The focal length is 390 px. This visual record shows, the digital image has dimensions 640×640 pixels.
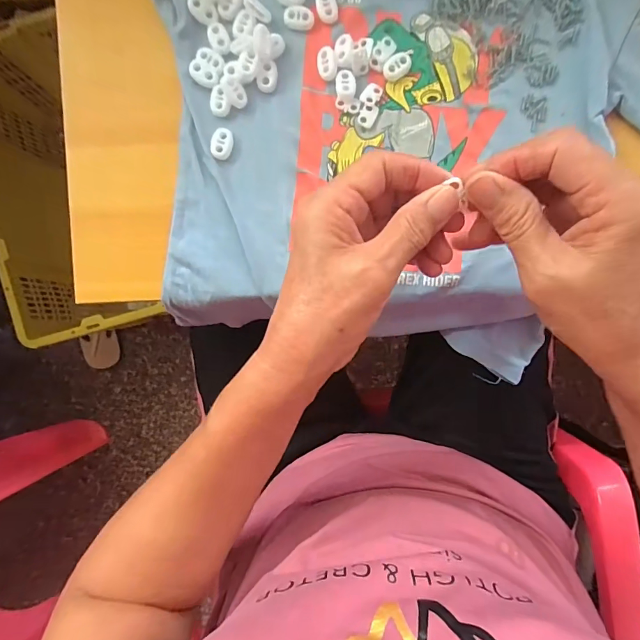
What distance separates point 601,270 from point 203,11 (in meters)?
0.327

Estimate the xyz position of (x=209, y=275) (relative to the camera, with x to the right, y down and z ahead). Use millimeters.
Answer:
(-83, -33, 314)

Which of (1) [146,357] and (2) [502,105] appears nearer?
(2) [502,105]

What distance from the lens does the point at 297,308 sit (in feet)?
0.657

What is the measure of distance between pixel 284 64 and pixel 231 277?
0.544 ft

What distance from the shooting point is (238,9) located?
1.025 ft

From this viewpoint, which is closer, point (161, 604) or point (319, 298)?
point (319, 298)

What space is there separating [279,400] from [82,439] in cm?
78.8

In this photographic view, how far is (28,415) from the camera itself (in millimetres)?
873

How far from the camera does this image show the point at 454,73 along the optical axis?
0.301 m

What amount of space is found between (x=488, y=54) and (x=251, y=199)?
210mm

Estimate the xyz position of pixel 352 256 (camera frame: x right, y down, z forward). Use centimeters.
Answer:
(1.7, -3.1, 19.4)

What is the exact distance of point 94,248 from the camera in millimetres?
323

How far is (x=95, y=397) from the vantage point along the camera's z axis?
2.848 ft

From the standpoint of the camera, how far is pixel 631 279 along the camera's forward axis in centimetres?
16.9

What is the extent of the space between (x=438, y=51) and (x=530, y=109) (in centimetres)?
8.2

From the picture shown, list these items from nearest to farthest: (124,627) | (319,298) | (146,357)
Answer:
(319,298) < (124,627) < (146,357)

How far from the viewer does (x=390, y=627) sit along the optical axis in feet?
0.591

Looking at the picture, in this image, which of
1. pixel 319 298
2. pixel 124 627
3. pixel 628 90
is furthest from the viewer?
pixel 628 90

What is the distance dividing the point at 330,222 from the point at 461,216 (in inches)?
3.01

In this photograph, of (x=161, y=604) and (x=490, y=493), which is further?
(x=490, y=493)

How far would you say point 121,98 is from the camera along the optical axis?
330mm

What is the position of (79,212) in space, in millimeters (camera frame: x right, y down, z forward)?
(-182, -81, 321)
